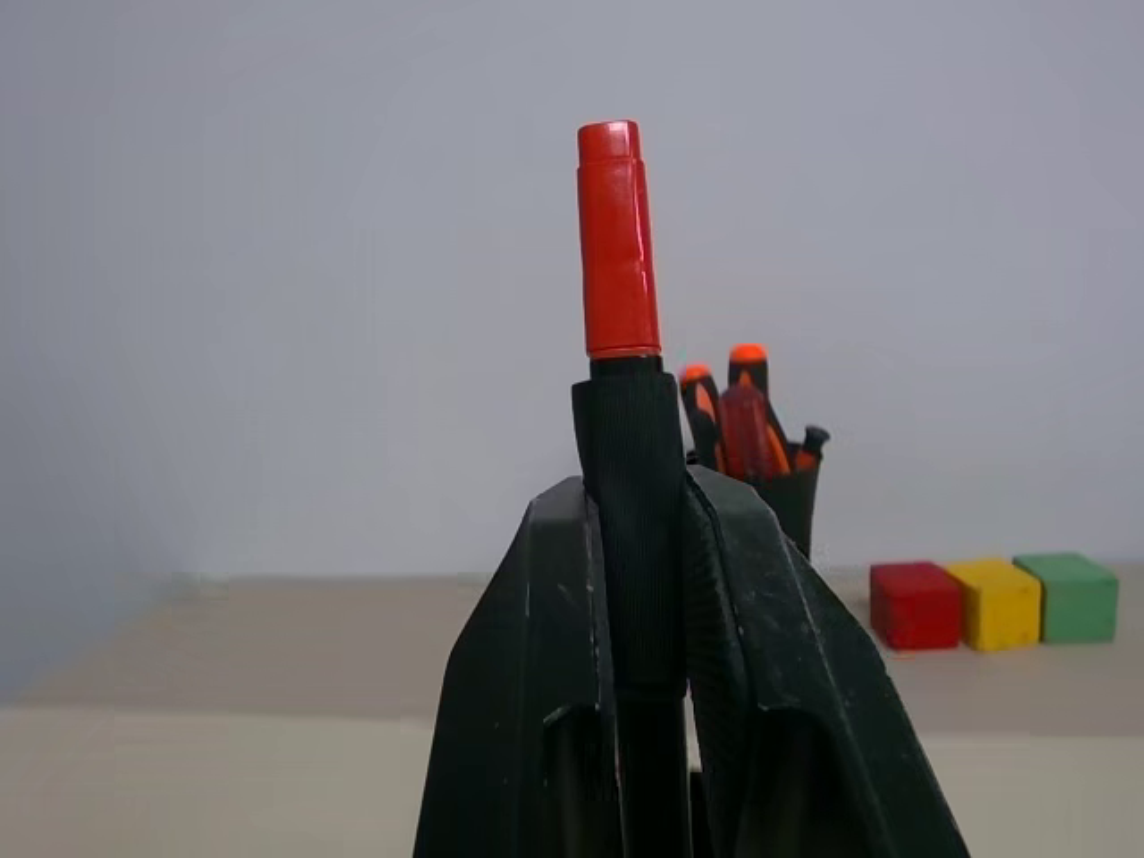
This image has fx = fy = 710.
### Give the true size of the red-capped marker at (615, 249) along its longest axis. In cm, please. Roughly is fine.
3cm.

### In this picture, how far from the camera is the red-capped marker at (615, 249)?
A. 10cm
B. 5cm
A. 10cm

